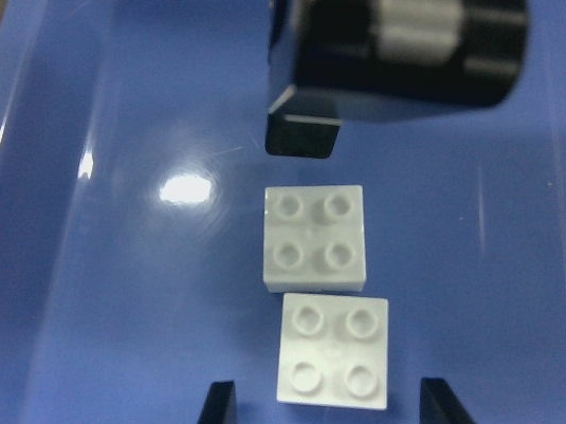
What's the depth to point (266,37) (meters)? 0.204
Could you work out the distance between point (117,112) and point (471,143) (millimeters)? 137
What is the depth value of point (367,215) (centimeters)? 17.8
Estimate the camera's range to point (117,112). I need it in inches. 7.8
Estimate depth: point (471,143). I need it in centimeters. 18.4
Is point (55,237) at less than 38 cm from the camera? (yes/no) Yes.
